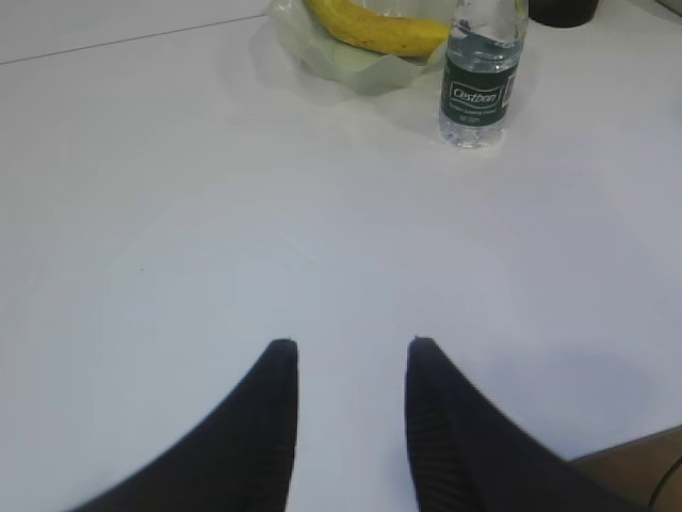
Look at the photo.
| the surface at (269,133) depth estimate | 51 cm. |
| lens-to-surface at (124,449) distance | 33 cm. |
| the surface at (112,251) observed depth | 43 cm. |
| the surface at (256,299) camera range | 39 cm. |
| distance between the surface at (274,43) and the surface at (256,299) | 35 cm. |
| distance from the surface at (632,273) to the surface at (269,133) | 34 cm. |
